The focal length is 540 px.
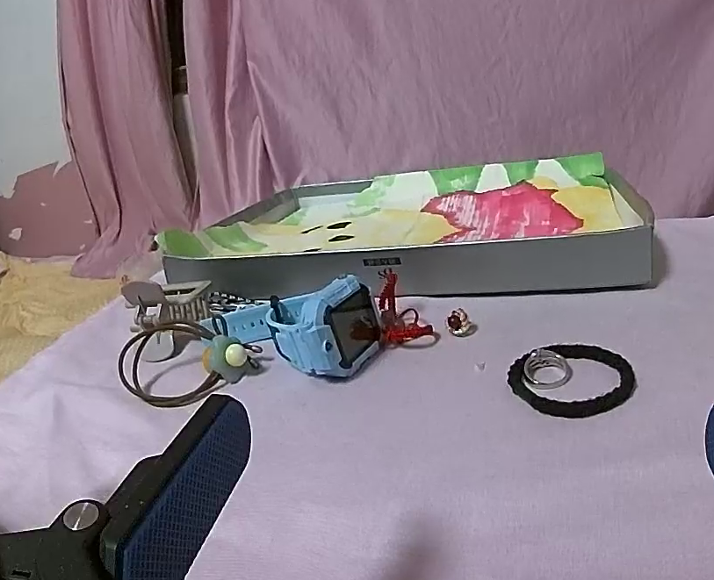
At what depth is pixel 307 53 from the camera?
3.712 ft

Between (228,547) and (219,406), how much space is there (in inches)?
3.47

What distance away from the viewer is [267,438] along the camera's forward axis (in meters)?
0.225

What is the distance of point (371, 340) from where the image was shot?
279 millimetres

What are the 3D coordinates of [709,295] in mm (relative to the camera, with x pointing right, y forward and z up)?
(200, 263, -6)

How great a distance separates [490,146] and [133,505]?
1124mm

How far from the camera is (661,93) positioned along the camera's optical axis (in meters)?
0.950

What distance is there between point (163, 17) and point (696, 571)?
171.0 cm

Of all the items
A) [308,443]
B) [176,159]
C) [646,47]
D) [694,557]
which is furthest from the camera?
[176,159]

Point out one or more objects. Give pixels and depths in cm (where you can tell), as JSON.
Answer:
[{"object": "black hair tie", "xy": [573, 383]}, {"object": "red charm", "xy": [401, 326], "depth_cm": 29.1}, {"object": "small stud", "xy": [459, 326], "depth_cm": 28.2}, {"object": "blue watch", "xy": [313, 326], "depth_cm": 24.8}, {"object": "tray", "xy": [409, 258], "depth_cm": 31.8}]

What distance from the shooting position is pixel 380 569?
150mm

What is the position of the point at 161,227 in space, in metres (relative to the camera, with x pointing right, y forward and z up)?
(-0.650, 1.686, 0.189)

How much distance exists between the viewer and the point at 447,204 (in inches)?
20.32

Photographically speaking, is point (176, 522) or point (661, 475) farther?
point (661, 475)

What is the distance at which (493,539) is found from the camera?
15.2 centimetres

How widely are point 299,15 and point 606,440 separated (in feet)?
3.848

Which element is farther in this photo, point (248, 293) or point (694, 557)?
point (248, 293)

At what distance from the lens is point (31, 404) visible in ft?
0.898
